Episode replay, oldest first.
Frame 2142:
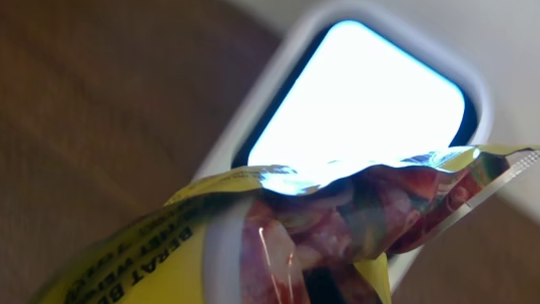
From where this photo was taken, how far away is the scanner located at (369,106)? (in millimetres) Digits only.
122
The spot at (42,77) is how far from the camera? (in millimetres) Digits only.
193
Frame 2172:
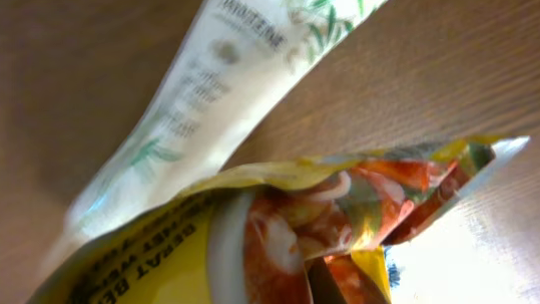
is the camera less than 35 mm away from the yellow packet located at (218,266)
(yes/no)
no
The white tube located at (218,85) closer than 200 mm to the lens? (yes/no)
yes
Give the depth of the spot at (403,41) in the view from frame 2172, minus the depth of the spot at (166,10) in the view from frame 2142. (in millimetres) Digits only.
-54
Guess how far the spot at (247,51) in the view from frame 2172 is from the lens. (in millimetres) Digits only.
142
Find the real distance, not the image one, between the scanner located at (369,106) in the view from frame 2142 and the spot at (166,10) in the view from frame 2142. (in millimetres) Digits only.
162
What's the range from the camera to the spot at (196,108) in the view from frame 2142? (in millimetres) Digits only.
199
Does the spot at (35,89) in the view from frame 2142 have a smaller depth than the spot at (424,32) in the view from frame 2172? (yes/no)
no
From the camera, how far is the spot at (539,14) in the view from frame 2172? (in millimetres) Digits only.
158
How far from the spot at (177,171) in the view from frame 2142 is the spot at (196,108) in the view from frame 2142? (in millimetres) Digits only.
40
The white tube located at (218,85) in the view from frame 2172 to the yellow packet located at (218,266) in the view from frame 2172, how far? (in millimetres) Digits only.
95
